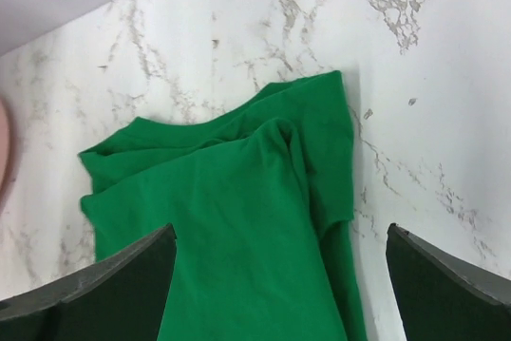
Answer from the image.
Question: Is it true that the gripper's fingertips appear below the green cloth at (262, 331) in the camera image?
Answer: No

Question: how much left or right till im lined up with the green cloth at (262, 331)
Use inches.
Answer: Left: 0.4 inches

